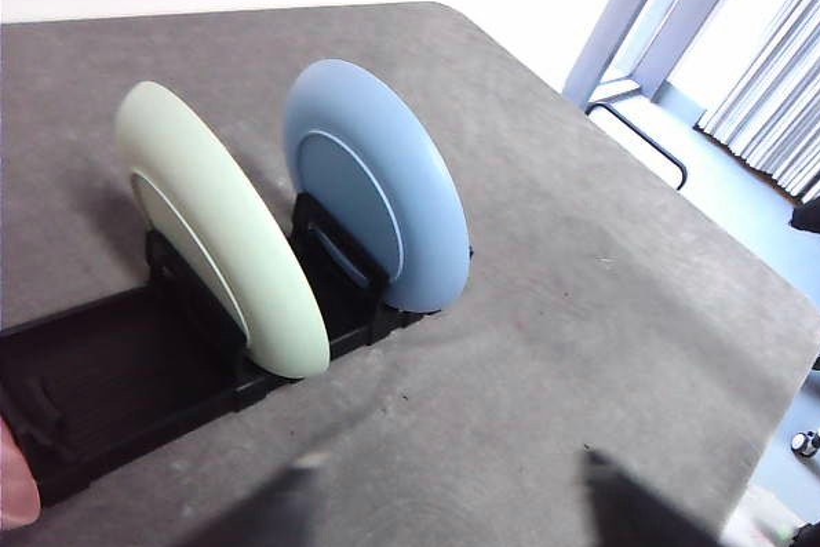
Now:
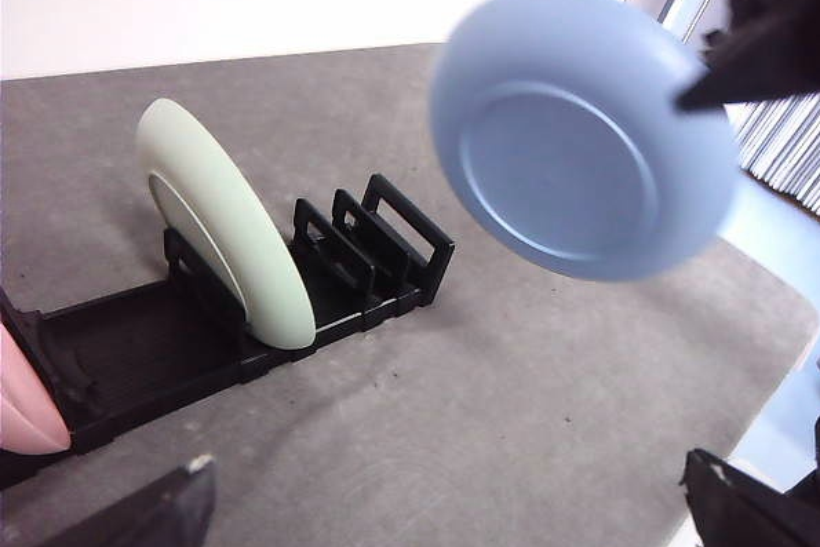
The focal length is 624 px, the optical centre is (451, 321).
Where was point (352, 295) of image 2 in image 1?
[357, 304]
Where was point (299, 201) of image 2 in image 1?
[301, 196]
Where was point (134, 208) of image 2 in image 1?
[104, 193]
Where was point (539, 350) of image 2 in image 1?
[554, 365]
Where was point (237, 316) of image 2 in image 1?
[236, 341]
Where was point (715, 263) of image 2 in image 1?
[725, 264]
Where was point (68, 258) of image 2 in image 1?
[28, 254]
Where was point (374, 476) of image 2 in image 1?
[386, 521]
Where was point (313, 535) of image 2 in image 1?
out of view
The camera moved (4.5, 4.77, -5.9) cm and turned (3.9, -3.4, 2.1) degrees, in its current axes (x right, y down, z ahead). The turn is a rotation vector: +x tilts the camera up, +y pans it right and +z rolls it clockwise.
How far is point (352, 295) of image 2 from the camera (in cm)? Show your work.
Match in image 1: (357, 304)
Lens distortion: small
With the camera's turn undone = (357, 304) rotated by (-3.9, 3.4, -2.1) degrees = (395, 349)
Parallax in y = 349 − 295 = 54 px
Pixels from centre = 349 − 321 = 28 px
Depth = (focal length × move down − pixels from centre × move ahead) ÷ parallax = (624 × 4.77 − 28 × (-5.9)) ÷ 54 = (2976.48 − (-165.2)) ÷ 54 = 3141.68 ÷ 54 = 58.2 cm
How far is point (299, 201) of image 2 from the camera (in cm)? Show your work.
Match in image 1: (301, 196)
Lens distortion: small
With the camera's turn undone = (301, 196) rotated by (-3.9, 3.4, -2.1) degrees = (337, 246)
Parallax in y = 246 − 201 = 45 px
Pixels from centre = 246 − 321 = -75 px
Depth = (focal length × move down − pixels from centre × move ahead) ÷ parallax = (624 × 4.77 − (-75) × (-5.9)) ÷ 45 = (2976.48 − 442.5) ÷ 45 = 2533.98 ÷ 45 = 56.3 cm
